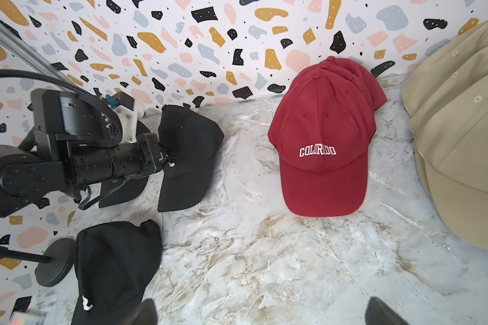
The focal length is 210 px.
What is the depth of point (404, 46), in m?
0.43
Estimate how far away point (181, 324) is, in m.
0.39
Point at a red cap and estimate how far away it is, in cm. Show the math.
Position in the image: (322, 129)
Opposite edges: (305, 215), (340, 58)
Size in the image = sqrt((340 - 305)^2 + (215 - 58)^2) = 161 px
Actual size: about 30.9 cm
Distance from the camera = focal length * actual size / size in the image = 210 * 30.9 / 161 = 40.3 cm
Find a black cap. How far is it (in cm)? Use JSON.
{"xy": [191, 137], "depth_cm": 48.6}
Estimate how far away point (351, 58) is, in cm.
46.8
